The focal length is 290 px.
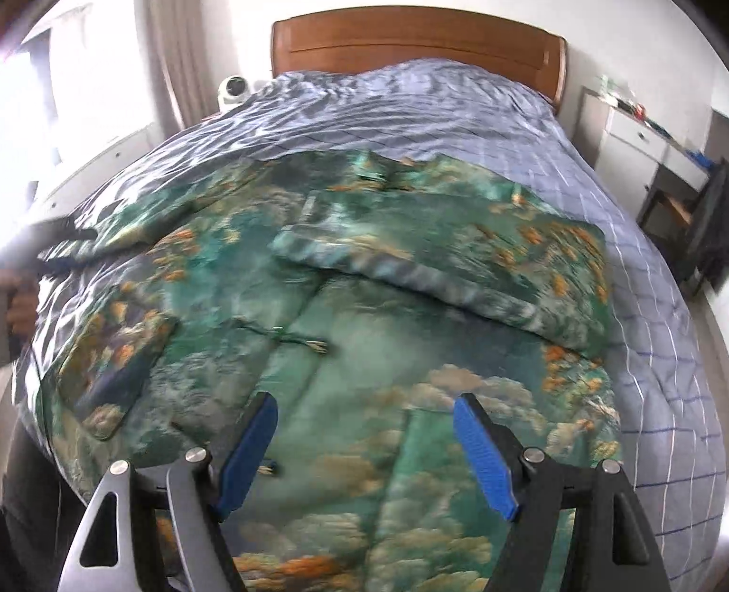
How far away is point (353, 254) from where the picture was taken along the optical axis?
25.0 centimetres

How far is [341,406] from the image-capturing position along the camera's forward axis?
6.73 inches

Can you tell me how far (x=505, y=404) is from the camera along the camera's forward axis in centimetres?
16.7

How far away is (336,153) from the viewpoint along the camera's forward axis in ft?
1.502

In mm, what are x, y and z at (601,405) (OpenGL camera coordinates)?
(180, -79, -154)

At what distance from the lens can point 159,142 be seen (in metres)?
1.650

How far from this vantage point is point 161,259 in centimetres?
28.5

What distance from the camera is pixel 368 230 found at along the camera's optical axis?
0.277 metres

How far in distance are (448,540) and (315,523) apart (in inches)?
2.96

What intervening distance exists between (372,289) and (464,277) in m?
0.077

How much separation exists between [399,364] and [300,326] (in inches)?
3.20

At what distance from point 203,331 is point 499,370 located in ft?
0.766

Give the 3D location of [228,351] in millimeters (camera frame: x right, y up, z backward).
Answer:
(-105, -42, -204)

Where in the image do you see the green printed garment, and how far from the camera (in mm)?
(351, 368), 190 mm

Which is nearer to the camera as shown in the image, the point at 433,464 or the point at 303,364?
the point at 433,464

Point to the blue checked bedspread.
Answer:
(655, 319)

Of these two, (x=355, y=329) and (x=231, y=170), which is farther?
(x=231, y=170)

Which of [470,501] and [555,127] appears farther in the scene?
[555,127]

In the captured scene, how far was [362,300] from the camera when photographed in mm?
236
